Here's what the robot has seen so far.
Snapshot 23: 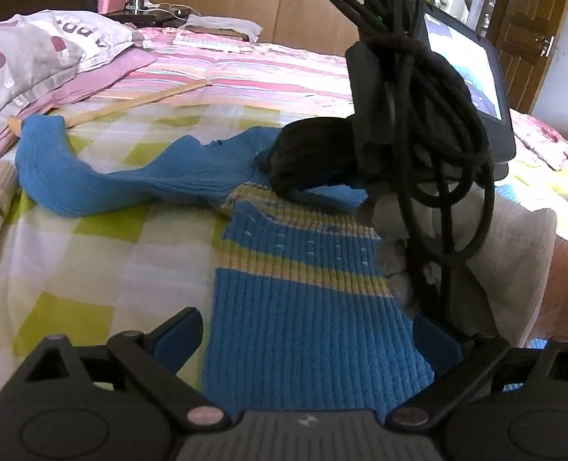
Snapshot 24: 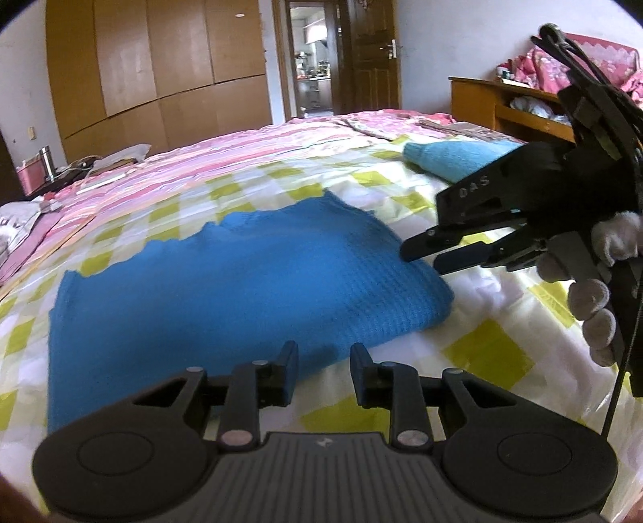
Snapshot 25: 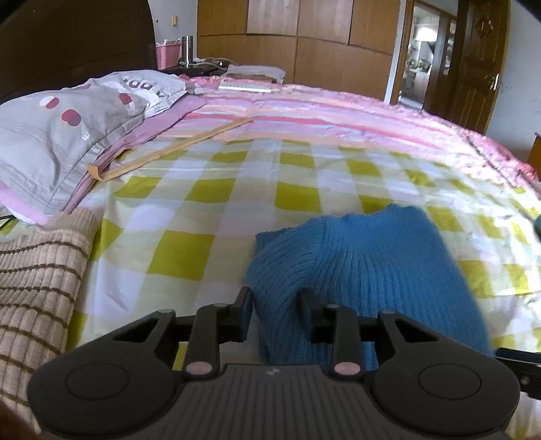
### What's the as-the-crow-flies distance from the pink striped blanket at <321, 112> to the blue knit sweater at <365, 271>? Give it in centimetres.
66.4 cm

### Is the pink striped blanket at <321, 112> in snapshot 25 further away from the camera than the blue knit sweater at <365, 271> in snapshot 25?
yes

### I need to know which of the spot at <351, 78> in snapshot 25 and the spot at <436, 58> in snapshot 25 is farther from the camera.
the spot at <436, 58> in snapshot 25

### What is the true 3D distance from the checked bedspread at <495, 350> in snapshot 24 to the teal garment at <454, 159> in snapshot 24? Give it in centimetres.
31.7 cm

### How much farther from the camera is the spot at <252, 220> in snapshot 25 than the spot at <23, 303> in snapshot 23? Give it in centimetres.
9.5 cm

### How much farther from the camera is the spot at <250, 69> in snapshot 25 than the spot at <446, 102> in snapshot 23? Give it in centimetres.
109.6 cm

